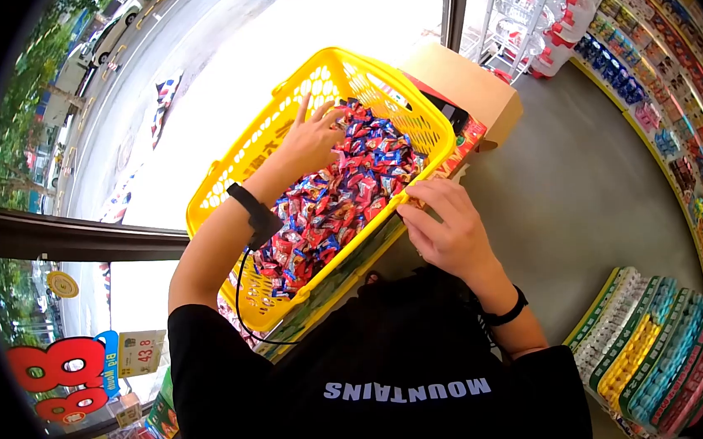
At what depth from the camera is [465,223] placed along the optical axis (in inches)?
10.58

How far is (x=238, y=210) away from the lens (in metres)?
0.325

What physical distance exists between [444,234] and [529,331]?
0.803ft

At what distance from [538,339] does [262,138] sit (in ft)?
2.049

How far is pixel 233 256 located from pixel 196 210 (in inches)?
8.54

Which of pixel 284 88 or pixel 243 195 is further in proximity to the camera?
pixel 284 88

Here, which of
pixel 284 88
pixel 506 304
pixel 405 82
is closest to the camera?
pixel 506 304

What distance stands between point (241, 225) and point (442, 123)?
1.021ft

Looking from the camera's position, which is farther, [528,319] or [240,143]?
[240,143]

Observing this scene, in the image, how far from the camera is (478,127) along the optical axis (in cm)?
54.6

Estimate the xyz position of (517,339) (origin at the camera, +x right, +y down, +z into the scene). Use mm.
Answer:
(256, 191, 306)

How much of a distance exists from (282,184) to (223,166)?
0.185 meters

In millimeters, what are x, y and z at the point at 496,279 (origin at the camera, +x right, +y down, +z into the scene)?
(192, 81, 294)

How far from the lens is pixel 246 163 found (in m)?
0.492

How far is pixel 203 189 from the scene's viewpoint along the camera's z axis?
45.1 cm

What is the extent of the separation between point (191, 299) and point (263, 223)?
15.7 centimetres

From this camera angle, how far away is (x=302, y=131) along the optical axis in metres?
0.393

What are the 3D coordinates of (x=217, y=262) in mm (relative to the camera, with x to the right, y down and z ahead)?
(-179, 56, 303)

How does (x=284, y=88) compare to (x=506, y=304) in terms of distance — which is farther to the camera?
(x=284, y=88)

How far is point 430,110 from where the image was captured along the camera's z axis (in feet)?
1.085

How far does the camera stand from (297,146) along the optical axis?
37.6cm

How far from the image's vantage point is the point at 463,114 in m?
0.547

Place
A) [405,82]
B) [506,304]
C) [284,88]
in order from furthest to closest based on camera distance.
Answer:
[284,88] → [405,82] → [506,304]
